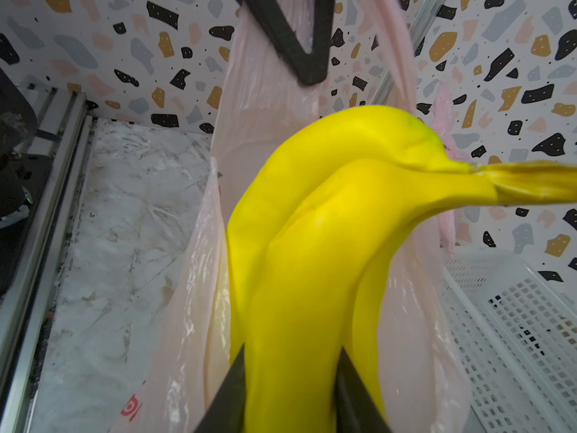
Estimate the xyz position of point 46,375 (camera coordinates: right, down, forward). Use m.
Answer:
(-0.203, 0.124, 0.207)

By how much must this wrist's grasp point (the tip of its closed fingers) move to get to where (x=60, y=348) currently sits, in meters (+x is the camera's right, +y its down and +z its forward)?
(-0.207, 0.061, 0.126)

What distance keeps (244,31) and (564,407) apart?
61.8cm

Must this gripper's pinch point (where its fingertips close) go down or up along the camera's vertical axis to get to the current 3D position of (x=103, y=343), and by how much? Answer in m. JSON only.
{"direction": "down", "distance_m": 0.063}

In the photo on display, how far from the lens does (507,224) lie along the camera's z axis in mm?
493

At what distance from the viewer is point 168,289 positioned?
28.9 cm

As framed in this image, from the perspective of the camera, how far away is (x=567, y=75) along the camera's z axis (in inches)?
16.43

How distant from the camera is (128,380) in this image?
0.223 meters

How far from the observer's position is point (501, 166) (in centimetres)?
6.7

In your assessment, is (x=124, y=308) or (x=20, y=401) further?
(x=124, y=308)

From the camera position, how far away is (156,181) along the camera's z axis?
0.398 metres

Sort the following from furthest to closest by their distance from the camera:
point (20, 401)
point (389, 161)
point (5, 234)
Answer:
point (5, 234) → point (20, 401) → point (389, 161)

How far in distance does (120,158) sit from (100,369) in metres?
0.305

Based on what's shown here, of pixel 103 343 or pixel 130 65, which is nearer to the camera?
pixel 103 343

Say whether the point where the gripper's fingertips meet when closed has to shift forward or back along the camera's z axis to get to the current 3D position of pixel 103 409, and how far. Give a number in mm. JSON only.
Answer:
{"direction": "forward", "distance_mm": 110}

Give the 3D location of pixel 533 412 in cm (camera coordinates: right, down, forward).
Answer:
(25.2, 18.8, 24.6)

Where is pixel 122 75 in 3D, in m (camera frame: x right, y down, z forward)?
(-0.334, -0.264, 0.491)

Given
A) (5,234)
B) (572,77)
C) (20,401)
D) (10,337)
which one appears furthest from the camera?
(572,77)

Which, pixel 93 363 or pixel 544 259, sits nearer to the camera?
pixel 93 363

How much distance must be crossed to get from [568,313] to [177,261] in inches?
23.77

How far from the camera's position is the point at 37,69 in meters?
0.441

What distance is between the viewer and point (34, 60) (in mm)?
432

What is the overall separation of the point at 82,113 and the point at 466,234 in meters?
0.834

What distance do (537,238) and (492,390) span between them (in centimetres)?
32.5

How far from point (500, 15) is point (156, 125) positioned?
779 mm

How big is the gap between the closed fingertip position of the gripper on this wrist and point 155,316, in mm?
229

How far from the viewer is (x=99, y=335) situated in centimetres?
23.7
